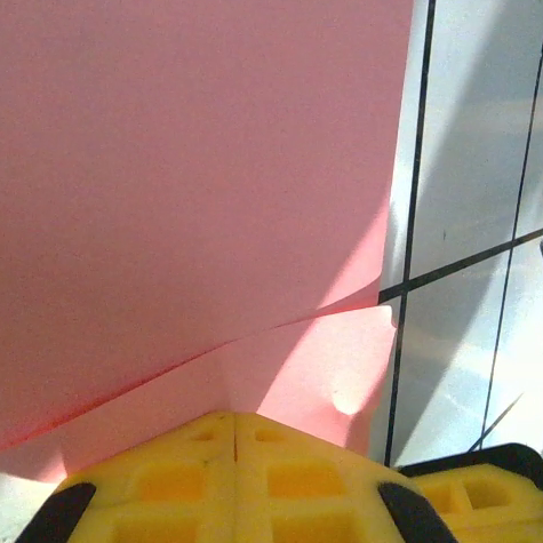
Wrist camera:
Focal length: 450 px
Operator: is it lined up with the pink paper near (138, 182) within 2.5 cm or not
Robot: No.
